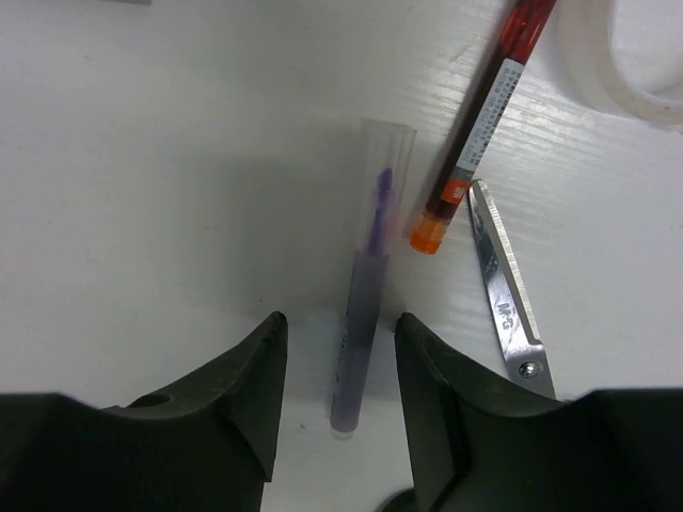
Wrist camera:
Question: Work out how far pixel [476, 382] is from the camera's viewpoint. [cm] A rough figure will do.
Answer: I'd say 8 cm.

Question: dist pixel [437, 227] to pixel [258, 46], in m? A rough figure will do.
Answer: ~0.07 m

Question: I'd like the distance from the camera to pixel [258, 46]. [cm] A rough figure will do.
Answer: About 12 cm from the camera.

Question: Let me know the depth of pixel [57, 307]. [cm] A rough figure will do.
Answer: It's 16 cm away.

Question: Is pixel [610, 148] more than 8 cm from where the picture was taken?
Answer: Yes

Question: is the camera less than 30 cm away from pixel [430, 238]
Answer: Yes

